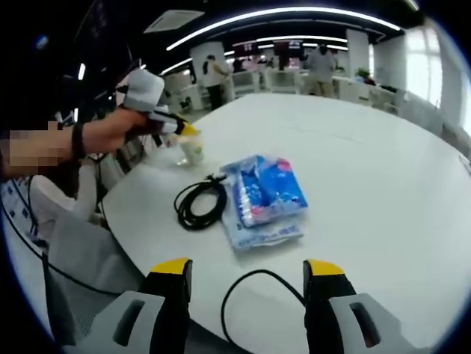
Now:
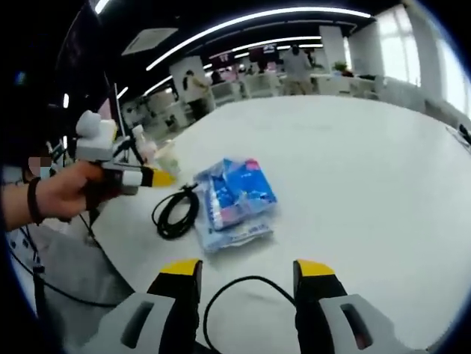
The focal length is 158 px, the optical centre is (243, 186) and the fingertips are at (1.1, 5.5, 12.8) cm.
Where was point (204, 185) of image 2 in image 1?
[232, 179]
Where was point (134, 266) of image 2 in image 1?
[150, 254]
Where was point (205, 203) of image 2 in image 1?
[234, 198]
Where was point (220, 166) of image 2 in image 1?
[252, 162]
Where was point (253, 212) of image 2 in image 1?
[285, 214]
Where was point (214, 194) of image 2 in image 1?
[244, 190]
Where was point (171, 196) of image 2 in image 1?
[196, 185]
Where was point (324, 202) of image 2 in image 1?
[348, 212]
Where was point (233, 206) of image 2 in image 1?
[269, 206]
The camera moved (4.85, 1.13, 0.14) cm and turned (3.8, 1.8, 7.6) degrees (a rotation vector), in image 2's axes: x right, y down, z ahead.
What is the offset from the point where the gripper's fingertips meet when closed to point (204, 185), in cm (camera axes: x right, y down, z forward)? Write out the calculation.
In image 1: (232, 179)
Lens distortion: small
With the camera's turn undone = (232, 179) rotated by (-3.8, -1.8, -7.6) degrees = (227, 191)
Shift in x = 227 - 204 = 23 px
Pixels from centre = 227 - 243 = -16 px
Depth = (focal length * move right - pixels from centre * move ahead) / shift = (158 * 4.85 - (-16) * 0.14) / 23 = (766.3 - (-2.24)) / 23 = 768.54 / 23 = 33.4 cm
Right of the camera ≈ -8.4 cm
Down from the camera ≈ 0.0 cm
Offset = (right, down, depth) - fingertips = (-8.4, 0.0, 33.4) - (1.1, 5.5, 12.8) = (-9.5, -5.5, 20.6) cm
Would the fingertips close on that exact spot? no
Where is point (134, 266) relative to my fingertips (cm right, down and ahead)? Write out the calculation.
In image 1: (150, 254)
Lens distortion: too large to triangulate
Estimated depth ≈ 21.7 cm
Right of the camera ≈ -20.4 cm
Down from the camera ≈ 15.2 cm
Offset = (right, down, depth) - fingertips = (-20.4, 15.2, 21.7) - (1.1, 5.5, 12.8) = (-21.5, 9.7, 8.9) cm
Would the fingertips close on that exact spot? no
